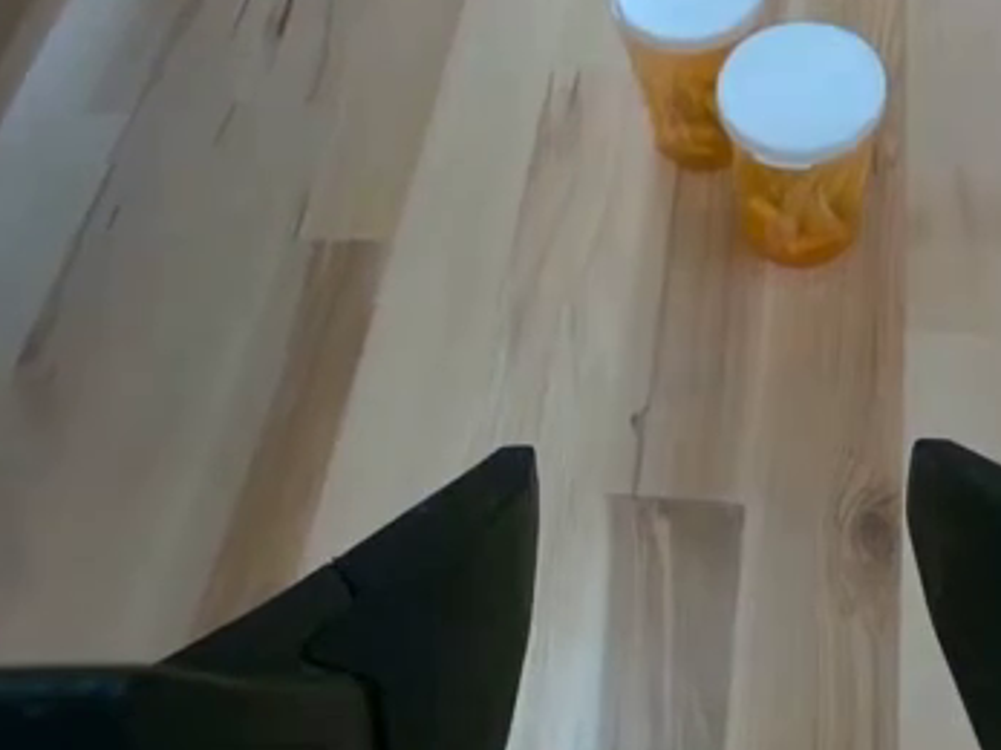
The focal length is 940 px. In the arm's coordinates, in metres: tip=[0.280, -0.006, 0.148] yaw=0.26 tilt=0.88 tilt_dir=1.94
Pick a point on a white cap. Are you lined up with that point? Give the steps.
White cap: pixel (803, 85)
Going straight down, the gripper lands at: (755, 697)
Gap right in the image: about 0.023 m
Gap up in the image: about 0.146 m
Image right, in the arm's axes = (cos(yaw), sin(yaw)) = (cos(0.26), sin(0.26)) = (0.966, 0.257)
Image up, in the arm's axes = (-sin(yaw), cos(yaw)) = (-0.257, 0.966)
Move = gap right * image right + gap up * image up = 0.023 * (0.966, 0.257) + 0.146 * (-0.257, 0.966) = (-0.015, 0.147) m
New position = tip + move = (0.280, -0.006) + (-0.015, 0.147) = (0.265, 0.141) m
Distance to move = sqrt((-0.015)^2 + 0.147^2) = 0.148 m
Lined up (within 0.02 m)? 0.148 >= 0.02, so no
